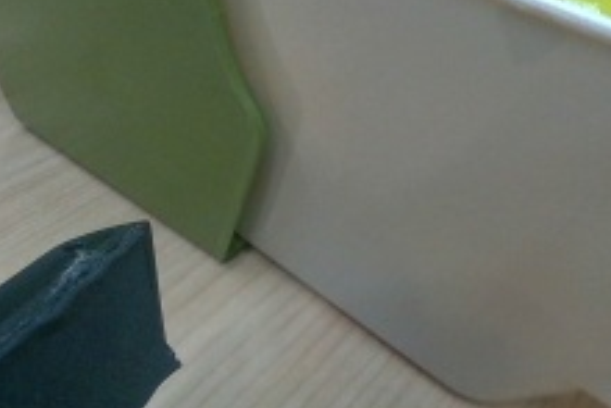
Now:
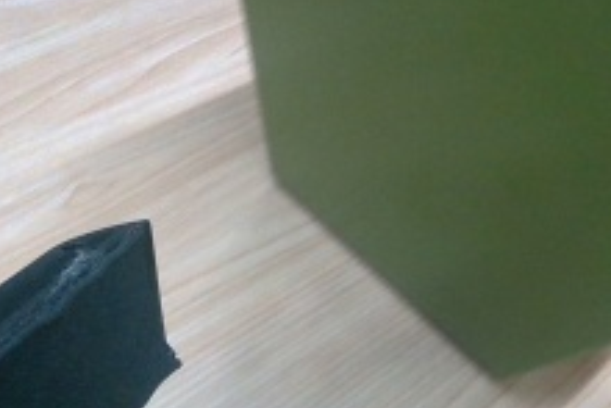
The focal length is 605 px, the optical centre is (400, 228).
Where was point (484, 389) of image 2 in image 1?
[211, 268]
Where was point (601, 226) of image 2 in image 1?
[192, 36]
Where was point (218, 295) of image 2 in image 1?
out of view
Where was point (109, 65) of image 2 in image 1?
out of view
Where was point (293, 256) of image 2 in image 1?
[30, 185]
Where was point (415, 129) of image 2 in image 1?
[67, 4]
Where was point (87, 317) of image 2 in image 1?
on the gripper
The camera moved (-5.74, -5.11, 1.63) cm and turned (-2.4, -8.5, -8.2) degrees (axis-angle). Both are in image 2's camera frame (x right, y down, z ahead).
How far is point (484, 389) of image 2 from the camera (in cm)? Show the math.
Match in image 1: (211, 268)
Lens distortion: small
With the camera's turn undone = (211, 268) rotated by (2.4, 8.5, 8.2) degrees = (304, 222)
Shift in x = 304 − 484 = -180 px
Pixels from centre = 304 − 400 = -96 px
Depth = (focal length × move right − pixels from centre × move ahead) / shift = (605 × (-5.74) − (-96) × 1.63) / (-180) = (-3472.7 − (-156.48)) / (-180) = -3316.22 / (-180) = 18.4 cm
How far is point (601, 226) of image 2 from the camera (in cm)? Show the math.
Match in image 1: (192, 36)
Lens distortion: small
With the camera's turn undone = (192, 36) rotated by (2.4, 8.5, 8.2) degrees = (316, -6)
Shift in x = 316 − 601 = -285 px
Pixels from centre = 316 − 400 = -84 px
Depth = (focal length × move right − pixels from centre × move ahead) / shift = (605 × (-5.74) − (-84) × 1.63) / (-285) = (-3472.7 − (-136.92)) / (-285) = -3335.78 / (-285) = 11.7 cm
